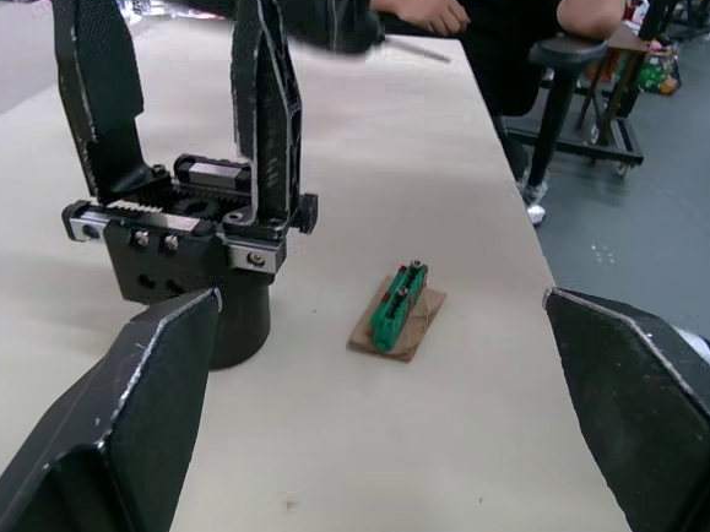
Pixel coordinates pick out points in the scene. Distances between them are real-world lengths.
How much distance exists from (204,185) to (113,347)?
11.9 cm

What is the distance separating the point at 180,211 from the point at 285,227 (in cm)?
4.0

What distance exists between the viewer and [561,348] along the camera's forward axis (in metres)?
0.096

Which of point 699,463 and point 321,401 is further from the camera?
point 321,401

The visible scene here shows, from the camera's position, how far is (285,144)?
5.67 inches

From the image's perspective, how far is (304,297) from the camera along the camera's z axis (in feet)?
0.740

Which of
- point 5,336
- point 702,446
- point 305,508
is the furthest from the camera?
point 5,336

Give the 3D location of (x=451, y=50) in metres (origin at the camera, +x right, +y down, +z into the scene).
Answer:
(0.125, -0.277, 0.632)

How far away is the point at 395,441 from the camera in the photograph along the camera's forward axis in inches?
6.63

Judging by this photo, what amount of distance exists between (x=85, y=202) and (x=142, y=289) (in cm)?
3.8

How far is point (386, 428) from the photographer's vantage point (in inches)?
6.81

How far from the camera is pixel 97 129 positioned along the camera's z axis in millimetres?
145

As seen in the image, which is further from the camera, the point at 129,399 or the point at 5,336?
the point at 5,336

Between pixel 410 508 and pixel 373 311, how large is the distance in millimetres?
88

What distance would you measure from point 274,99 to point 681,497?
124 millimetres

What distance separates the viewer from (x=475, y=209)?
0.302 m

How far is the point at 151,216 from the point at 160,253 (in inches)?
0.60

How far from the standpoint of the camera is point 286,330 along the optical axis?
0.208m

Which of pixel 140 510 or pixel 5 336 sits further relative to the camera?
pixel 5 336

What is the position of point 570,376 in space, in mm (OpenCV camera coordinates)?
(40, 21, 91)

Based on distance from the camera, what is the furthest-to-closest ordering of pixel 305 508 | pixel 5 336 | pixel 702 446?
pixel 5 336 > pixel 305 508 > pixel 702 446

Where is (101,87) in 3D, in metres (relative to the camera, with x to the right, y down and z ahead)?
(-0.075, -0.053, 0.143)

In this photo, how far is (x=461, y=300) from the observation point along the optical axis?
0.232 m
